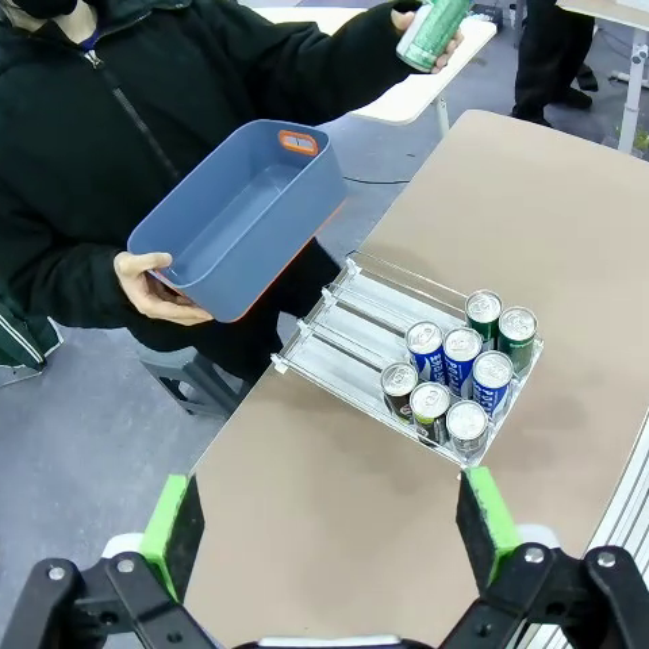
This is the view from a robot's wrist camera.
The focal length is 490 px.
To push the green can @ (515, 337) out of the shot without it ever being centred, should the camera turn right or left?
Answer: left
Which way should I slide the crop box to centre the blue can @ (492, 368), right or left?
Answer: right
